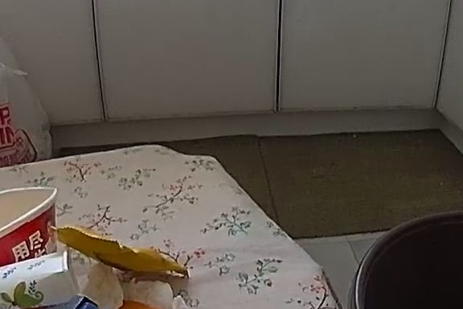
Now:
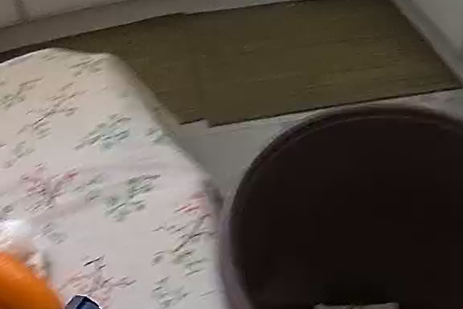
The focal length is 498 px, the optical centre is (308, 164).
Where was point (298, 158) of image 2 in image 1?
[405, 252]
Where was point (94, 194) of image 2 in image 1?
[224, 269]
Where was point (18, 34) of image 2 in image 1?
[98, 132]
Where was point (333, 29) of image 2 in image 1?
[394, 159]
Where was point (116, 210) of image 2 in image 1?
[247, 284]
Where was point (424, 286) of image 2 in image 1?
out of view
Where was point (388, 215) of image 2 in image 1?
out of view
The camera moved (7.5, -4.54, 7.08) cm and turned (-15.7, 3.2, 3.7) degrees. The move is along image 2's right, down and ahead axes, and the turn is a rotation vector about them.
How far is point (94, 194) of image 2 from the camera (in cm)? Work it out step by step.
Match in image 1: (224, 269)
Lens distortion: too large to triangulate
Depth ≈ 37.7 cm
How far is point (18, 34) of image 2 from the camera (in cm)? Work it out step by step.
Match in image 1: (98, 132)
Lens distortion: too large to triangulate
Depth ≈ 95.3 cm
